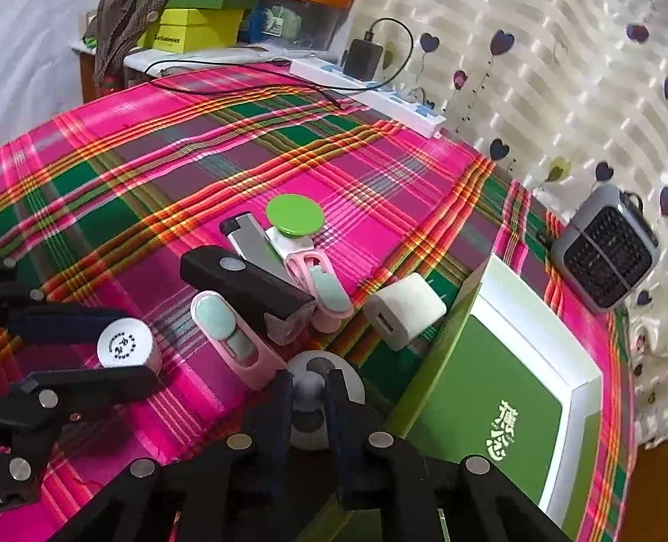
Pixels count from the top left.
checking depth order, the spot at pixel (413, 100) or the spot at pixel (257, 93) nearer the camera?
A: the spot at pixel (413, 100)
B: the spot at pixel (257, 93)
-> B
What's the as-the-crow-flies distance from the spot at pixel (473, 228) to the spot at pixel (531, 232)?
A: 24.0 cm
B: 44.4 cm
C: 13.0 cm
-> C
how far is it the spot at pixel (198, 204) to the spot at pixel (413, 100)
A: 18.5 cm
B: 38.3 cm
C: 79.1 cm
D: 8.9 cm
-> B
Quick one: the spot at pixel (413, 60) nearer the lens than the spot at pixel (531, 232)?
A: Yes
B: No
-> B
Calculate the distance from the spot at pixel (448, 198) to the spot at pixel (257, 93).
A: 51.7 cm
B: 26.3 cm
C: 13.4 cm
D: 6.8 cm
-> B
